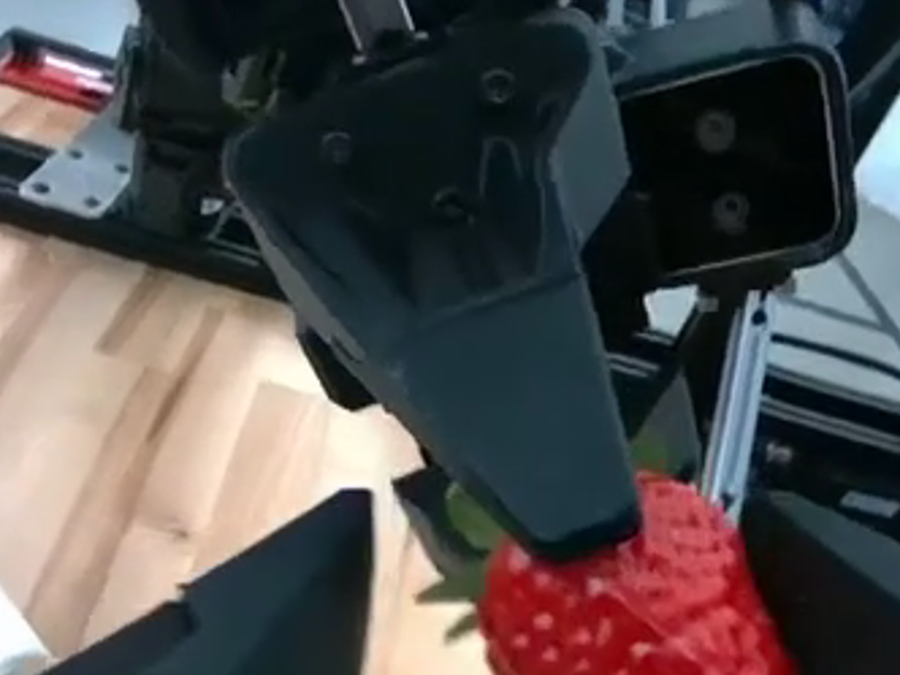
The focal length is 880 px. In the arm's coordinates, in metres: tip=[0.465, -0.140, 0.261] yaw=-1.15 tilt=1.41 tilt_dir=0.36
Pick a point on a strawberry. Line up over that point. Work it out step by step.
Strawberry: pixel (643, 624)
Going straight down, the gripper lands at: (568, 526)
Error right in the image ~ 0.003 m
Error up in the image ~ -0.023 m
Image right, in the arm's axes = (cos(yaw), sin(yaw)) = (cos(-1.15), sin(-1.15)) = (0.408, -0.913)
Image up, in the arm's axes = (-sin(yaw), cos(yaw)) = (0.913, 0.408)
Move = error right * image right + error up * image up = 0.003 * (0.408, -0.913) + (-0.023) * (0.913, 0.408) = (-0.020, -0.012) m
New position = tip + move = (0.465, -0.140) + (-0.020, -0.012) = (0.445, -0.152) m
Distance to move = sqrt((-0.020)**2 + (-0.012)**2) = 0.023 m
Lined up before moving (within 0.02 m)? 0.023 >= 0.02, so no
